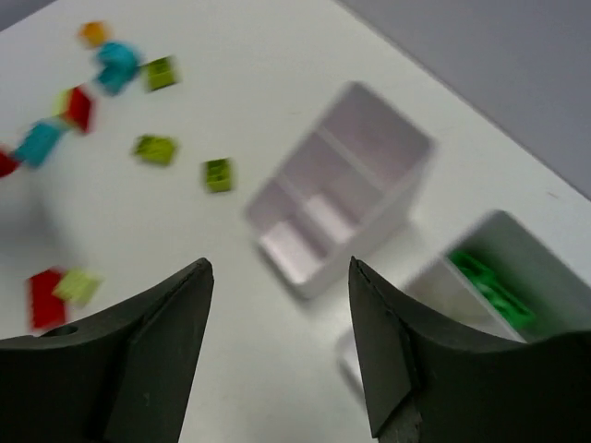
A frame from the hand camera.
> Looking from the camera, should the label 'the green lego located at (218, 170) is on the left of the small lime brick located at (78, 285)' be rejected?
yes
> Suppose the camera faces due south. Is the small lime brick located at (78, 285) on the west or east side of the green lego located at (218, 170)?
east
